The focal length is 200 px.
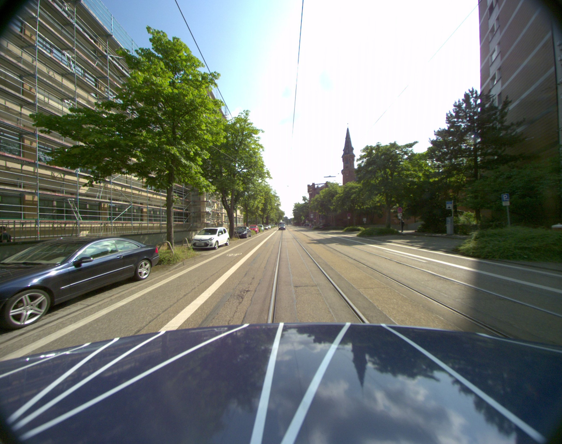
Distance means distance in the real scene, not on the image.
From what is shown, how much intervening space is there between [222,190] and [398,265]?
16.4 m

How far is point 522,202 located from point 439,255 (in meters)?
9.84

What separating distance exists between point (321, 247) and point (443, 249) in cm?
654

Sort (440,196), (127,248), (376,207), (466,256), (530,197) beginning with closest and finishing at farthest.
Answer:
(127,248)
(466,256)
(530,197)
(440,196)
(376,207)

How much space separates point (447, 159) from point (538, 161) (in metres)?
5.63

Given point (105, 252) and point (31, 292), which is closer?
point (31, 292)

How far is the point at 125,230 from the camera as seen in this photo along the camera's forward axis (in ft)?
74.1

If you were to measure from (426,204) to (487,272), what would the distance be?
17.8 meters

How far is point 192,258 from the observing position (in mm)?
9532

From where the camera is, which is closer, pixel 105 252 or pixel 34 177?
pixel 105 252

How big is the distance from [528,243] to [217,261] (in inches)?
490

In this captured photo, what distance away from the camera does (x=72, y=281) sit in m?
4.08

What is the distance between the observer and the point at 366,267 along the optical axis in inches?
283

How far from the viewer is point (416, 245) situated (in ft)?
40.7

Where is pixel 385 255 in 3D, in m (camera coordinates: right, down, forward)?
(4.98, 1.50, 9.46)

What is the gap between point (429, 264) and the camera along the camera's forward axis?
7.45 meters

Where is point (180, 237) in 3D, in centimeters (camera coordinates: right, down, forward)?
(-895, 121, 1736)

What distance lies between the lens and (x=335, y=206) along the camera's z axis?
43840mm

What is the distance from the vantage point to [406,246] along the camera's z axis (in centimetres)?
1276

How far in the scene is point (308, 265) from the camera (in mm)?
7657

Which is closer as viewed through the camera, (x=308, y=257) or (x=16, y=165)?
(x=308, y=257)

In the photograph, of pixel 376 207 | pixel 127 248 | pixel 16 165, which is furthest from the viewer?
pixel 376 207

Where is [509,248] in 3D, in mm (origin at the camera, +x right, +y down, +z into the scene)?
(8878, 942, 7717)
